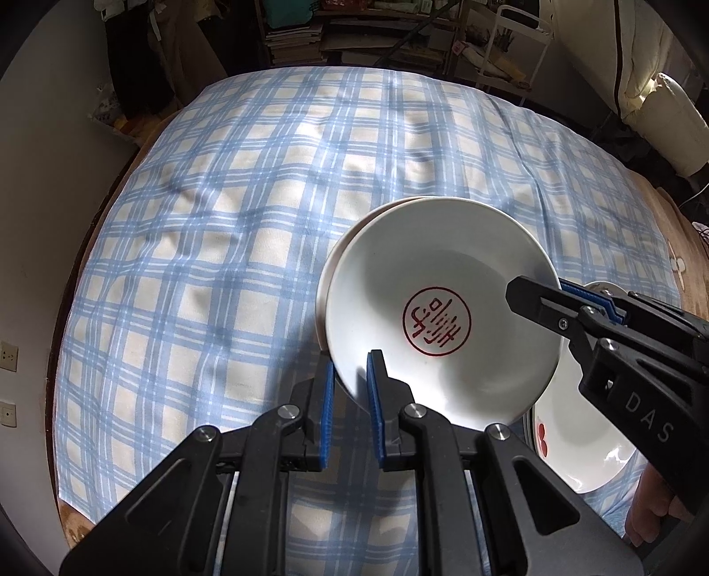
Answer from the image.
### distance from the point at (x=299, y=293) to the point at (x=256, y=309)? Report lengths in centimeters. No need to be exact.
3

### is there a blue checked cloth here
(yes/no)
Yes.

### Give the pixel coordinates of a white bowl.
(x=443, y=318)

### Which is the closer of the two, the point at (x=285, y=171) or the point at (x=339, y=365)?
point at (x=339, y=365)

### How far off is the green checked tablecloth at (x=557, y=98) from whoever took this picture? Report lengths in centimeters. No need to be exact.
Not in view.

